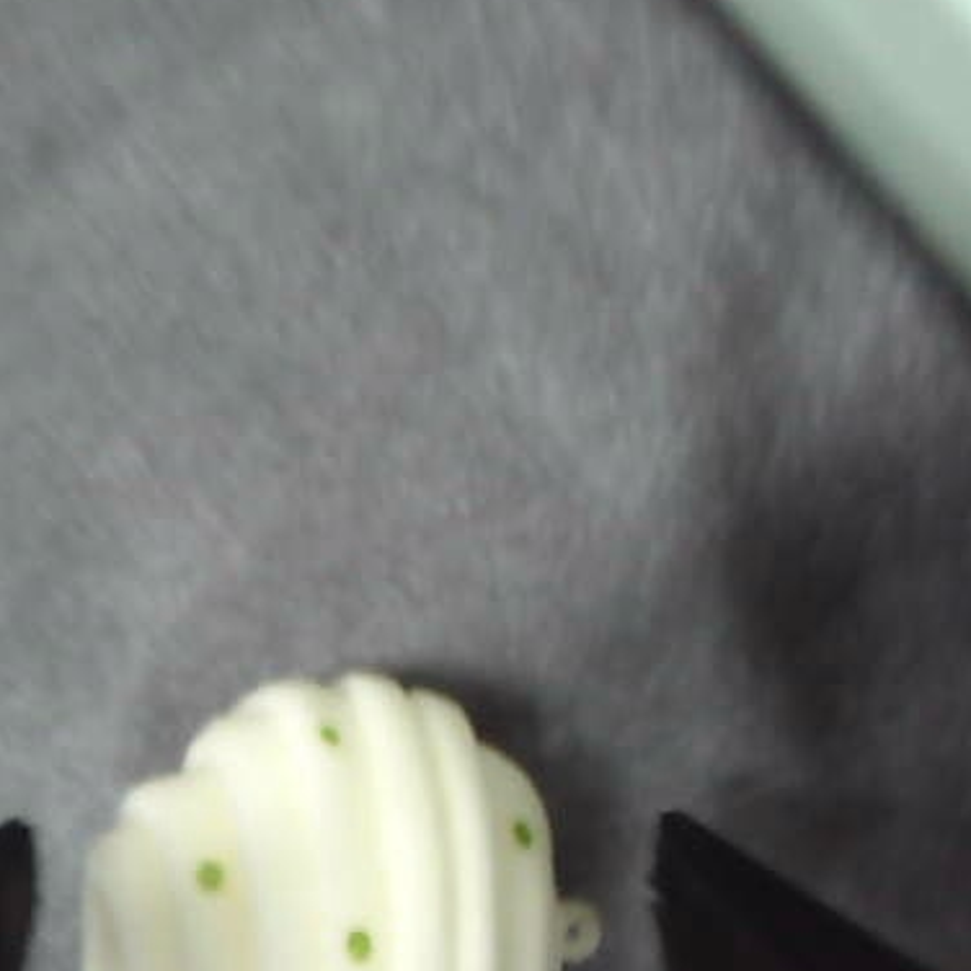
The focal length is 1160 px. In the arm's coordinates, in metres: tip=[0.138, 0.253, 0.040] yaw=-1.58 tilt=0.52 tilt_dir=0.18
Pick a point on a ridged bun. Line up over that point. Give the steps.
Ridged bun: pixel (337, 928)
Going straight down, the gripper lands at: (350, 856)
Gap right in the image ~ -0.001 m
Gap up in the image ~ -0.006 m
Image right, in the arm's axes = (cos(yaw), sin(yaw)) = (cos(-1.58), sin(-1.58)) = (-0.009, -1.000)
Image up, in the arm's axes = (-sin(yaw), cos(yaw)) = (1.000, -0.009)
Move = gap right * image right + gap up * image up = -0.001 * (-0.009, -1.000) + (-0.006) * (1.000, -0.009) = (-0.006, 0.001) m
Goal = tip + move = (0.138, 0.253) + (-0.006, 0.001) = (0.132, 0.254) m
Length of the move = sqrt((-0.006)**2 + 0.001**2) = 0.006 m
Lined up to begin with (within 0.02 m)? 0.006 < 0.02, so yes
